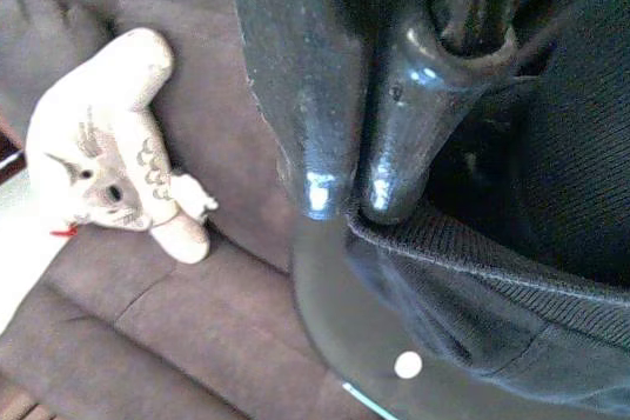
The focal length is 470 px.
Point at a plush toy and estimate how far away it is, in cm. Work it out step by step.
Position in the image: (112, 153)
Edge pixels: (29, 185), (165, 146)
Apparent span = √((165 - 29)² + (185 - 146)²) = 141 px
Real span ≈ 21.4 cm
Depth = focal length · real span / apparent span = 470 · 21.4 / 141 = 71.3 cm
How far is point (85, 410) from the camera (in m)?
0.86
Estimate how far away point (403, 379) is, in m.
0.32
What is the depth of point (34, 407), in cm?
98.4
